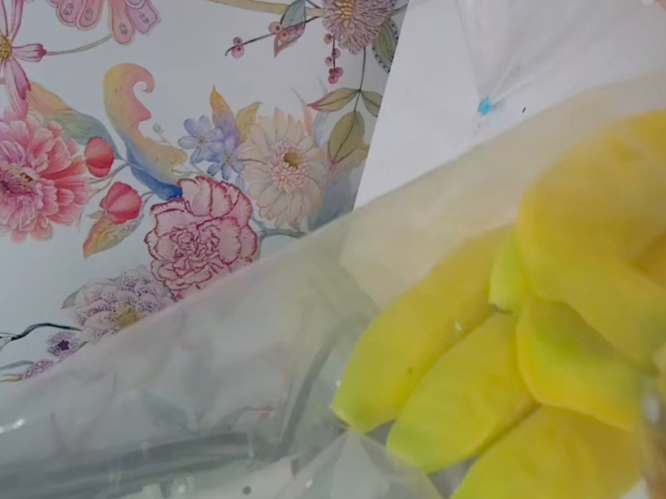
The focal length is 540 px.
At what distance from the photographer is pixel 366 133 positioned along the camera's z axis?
693mm

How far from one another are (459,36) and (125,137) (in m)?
0.347

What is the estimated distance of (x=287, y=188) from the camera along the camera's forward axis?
0.680 meters

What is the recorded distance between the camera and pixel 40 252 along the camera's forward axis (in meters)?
0.587

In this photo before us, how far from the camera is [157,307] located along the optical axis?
2.214 ft

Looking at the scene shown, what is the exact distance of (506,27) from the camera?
0.440m

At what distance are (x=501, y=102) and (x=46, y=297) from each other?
1.634 feet

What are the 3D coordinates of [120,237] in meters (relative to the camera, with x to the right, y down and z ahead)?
(-0.227, -0.014, 0.620)

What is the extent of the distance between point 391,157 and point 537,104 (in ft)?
0.661

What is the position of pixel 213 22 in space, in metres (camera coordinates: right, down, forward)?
(-0.118, -0.217, 0.566)

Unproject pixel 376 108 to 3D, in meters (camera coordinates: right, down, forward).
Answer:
(0.059, -0.168, 0.685)

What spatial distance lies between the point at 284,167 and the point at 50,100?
0.807ft

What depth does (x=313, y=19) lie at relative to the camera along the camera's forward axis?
607mm

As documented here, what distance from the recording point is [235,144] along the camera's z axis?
63.0cm

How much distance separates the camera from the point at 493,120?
45.3 cm

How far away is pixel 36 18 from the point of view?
1.648 ft

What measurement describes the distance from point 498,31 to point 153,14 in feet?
1.075

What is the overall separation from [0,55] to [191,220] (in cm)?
23.0
